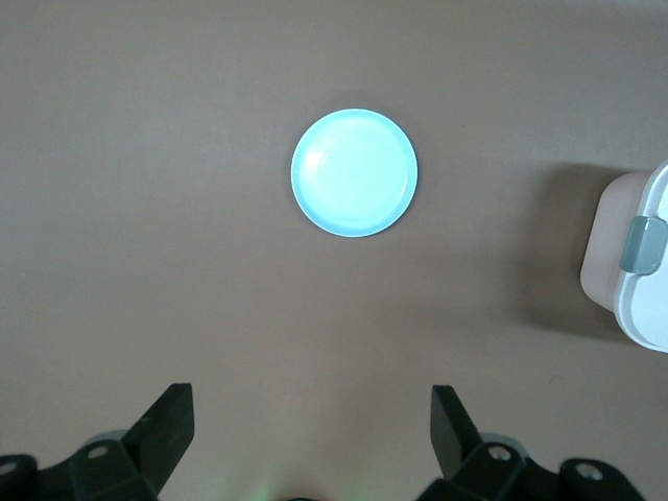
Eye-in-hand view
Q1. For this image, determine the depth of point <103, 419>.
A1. 70.0 cm

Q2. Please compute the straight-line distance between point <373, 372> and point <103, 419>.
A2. 47.7 cm

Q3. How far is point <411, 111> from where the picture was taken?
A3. 59.4 cm

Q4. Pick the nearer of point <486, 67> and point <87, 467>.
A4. Point <87, 467>

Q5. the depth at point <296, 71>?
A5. 59.5 cm

